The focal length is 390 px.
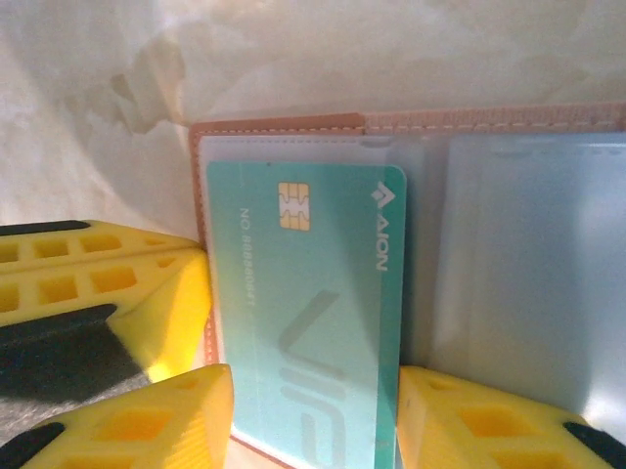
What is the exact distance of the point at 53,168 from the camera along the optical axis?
0.173 metres

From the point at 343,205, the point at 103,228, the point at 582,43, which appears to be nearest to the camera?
the point at 582,43

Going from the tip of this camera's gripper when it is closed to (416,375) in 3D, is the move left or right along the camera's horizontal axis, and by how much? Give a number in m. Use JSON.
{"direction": "right", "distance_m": 0.022}

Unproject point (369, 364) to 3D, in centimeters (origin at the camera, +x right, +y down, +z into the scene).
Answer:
(1.3, 2.9, 8.9)

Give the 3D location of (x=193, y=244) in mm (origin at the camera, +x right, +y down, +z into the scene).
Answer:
(-36, 2, 115)

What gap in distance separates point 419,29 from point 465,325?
0.196 feet

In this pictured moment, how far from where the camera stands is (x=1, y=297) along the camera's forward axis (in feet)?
0.274

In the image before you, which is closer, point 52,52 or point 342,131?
point 342,131

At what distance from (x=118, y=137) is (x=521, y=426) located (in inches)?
5.76

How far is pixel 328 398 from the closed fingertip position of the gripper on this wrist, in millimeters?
7

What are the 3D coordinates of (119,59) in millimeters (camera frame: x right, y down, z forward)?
(-65, -60, 128)

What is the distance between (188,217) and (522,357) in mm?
102

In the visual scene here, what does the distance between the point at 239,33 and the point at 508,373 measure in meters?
0.100

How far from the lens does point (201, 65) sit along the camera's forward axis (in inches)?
4.23

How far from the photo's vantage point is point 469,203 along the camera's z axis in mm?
76

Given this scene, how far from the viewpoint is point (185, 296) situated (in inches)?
4.00

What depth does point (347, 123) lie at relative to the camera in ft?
0.284

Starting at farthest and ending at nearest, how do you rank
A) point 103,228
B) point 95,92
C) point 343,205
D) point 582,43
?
point 95,92, point 103,228, point 343,205, point 582,43

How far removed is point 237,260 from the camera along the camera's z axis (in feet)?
0.339

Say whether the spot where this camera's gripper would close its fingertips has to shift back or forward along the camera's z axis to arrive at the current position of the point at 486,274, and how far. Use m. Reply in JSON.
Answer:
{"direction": "back", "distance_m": 0.017}

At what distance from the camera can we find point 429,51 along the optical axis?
0.241ft

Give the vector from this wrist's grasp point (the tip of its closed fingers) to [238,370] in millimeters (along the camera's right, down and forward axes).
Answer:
(-23, 4, 20)

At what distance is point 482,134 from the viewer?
7.2 cm

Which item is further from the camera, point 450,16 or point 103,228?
point 103,228

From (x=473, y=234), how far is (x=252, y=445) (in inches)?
3.75

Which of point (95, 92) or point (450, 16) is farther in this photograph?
point (95, 92)

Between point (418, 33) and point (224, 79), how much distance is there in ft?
0.176
